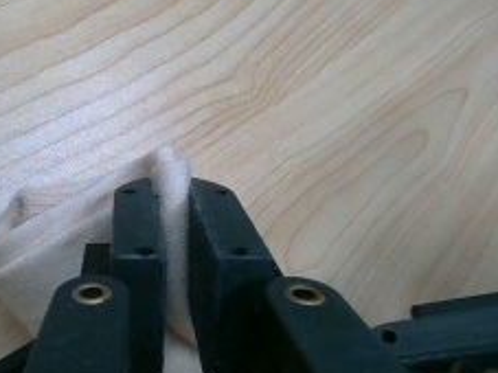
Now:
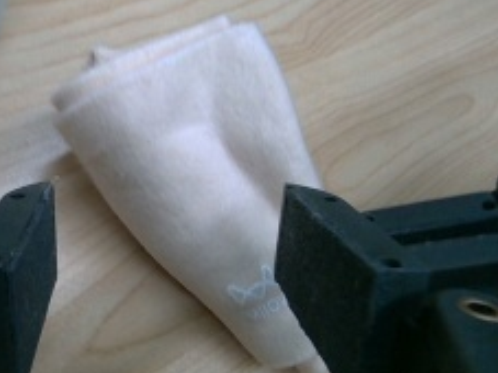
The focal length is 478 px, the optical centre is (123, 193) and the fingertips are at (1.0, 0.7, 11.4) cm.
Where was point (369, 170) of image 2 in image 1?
[332, 236]
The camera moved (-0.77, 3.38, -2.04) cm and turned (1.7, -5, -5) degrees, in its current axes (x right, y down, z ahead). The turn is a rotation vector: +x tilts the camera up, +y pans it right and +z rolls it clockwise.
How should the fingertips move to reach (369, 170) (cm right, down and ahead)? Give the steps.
In image 1: (332, 236)
Lens distortion: small
Without the rotation = (332, 236) rotated by (-1.7, 5, 5) degrees = (379, 273)
Parallax in y = 273 − 170 = 103 px
Pixels from centre = 273 − 193 = 80 px
Depth = (focal length × move down − pixels from centre × move ahead) ÷ parallax = (478 × 3.38 − 80 × (-2.04)) ÷ 103 = (1615.64 − (-163.2)) ÷ 103 = 1778.84 ÷ 103 = 17.3 cm
Right of the camera = (x − centre x) × depth ÷ focal length = (369 − 123) × 17.3 ÷ 478 = 8.9 cm
Down from the camera = (y − centre y) × depth ÷ focal length = (170 − 193) × 17.3 ÷ 478 = -0.8 cm
From the fingertips = (right, down, depth) − fingertips = (8.9, -0.8, 17.3) − (1.0, 0.7, 11.4) = (7.9, -1.5, 5.9) cm
Between the fingers? no
